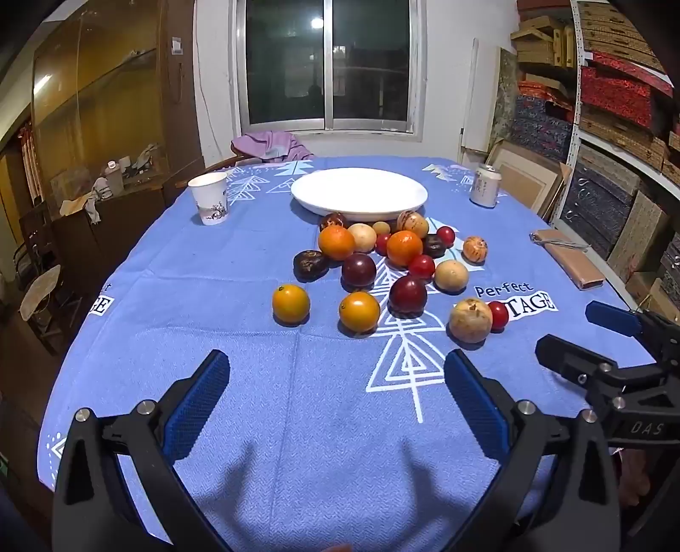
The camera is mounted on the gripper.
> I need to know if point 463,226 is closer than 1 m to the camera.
Yes.
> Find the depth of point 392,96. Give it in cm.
135.0 cm.
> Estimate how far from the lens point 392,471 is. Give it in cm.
14.2 cm.
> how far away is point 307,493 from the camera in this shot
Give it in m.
0.131 m.
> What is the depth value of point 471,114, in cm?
127.1 cm.
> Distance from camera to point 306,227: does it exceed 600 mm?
No.
